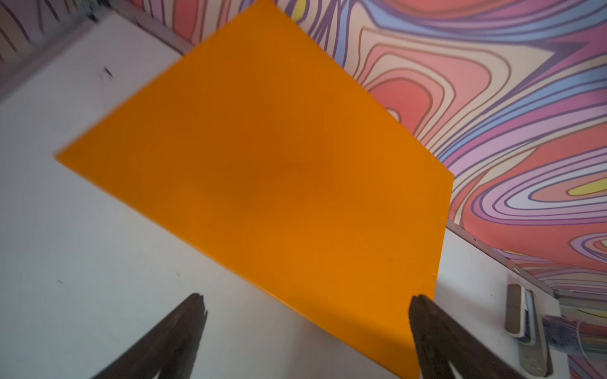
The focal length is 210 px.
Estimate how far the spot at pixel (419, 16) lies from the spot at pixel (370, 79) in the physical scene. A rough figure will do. roughly 0.08 m
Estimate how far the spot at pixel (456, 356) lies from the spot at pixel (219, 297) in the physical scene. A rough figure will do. roughly 0.25 m
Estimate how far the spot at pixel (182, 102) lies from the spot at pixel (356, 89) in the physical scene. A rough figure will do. roughly 0.20 m
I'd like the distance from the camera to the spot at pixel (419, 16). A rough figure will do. roughly 0.22 m
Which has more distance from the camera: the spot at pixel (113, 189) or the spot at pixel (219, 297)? the spot at pixel (219, 297)
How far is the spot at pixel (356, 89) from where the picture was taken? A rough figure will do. roughly 0.27 m
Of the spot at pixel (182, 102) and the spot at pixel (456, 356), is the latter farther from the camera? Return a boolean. false
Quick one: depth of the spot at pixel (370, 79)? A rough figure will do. roughly 0.29 m
